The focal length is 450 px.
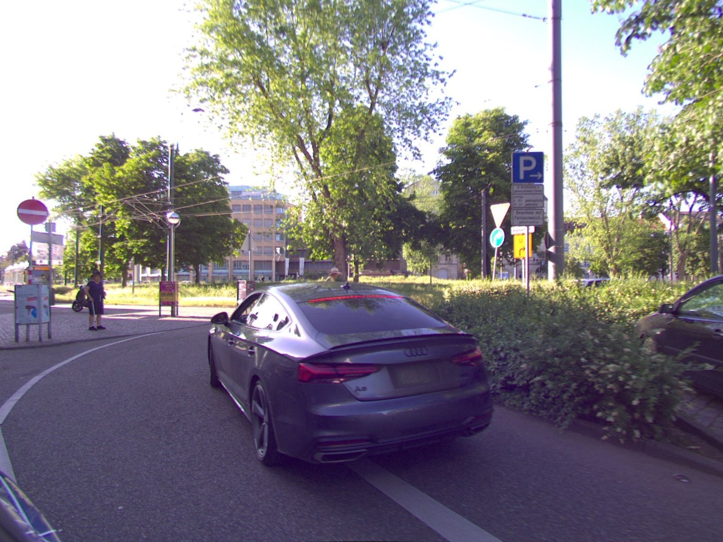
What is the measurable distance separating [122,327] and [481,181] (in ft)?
87.0

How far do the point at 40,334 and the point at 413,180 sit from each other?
6989cm

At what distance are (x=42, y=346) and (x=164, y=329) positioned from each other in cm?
313

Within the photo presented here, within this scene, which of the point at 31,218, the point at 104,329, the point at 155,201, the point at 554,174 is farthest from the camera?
the point at 554,174

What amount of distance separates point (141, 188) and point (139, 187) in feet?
13.4

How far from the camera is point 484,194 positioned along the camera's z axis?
34094mm

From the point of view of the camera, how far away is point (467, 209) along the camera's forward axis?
114 ft

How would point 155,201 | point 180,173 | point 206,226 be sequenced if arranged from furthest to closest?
point 206,226 > point 180,173 > point 155,201

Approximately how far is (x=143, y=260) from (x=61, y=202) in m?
17.4

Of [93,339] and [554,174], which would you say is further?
[554,174]

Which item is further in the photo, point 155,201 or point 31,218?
point 155,201

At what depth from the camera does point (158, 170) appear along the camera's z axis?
3937 cm

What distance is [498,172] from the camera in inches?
1345

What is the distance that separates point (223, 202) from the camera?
5024 centimetres

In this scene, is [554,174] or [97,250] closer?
[97,250]

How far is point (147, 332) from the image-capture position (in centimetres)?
1205

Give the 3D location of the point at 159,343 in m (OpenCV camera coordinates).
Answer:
(-4.50, 1.58, 10.16)

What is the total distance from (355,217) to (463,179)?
10388 millimetres

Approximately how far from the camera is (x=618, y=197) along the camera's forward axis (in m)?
57.5

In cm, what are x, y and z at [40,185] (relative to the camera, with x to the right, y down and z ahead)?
(-3469, -905, 4936)

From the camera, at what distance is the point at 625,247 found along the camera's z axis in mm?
54590

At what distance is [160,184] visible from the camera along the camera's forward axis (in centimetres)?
3621

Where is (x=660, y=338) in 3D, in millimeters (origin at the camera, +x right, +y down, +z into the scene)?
(2263, 497, 3369)
